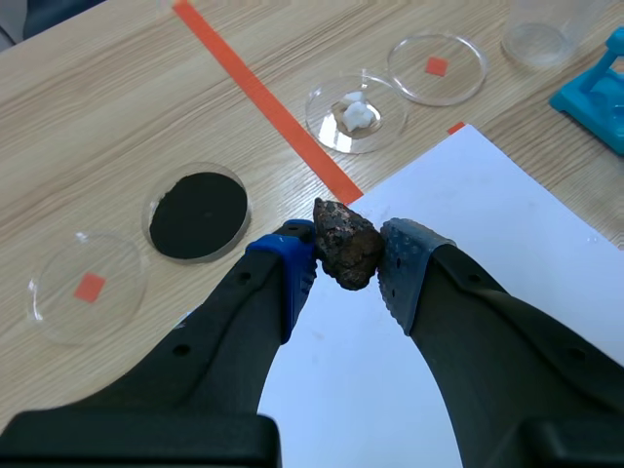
The rough brown rock at <346, 245> lies at roughly thirteen centimetres from the camera.
Relative to the camera, pixel <116, 234> sits at a depth of thirty-one centimetres.
From the viewpoint of this photo, pixel <484, 32> is thirty-eight centimetres away.
The photo places pixel <278, 266> at a depth of eleven centimetres.
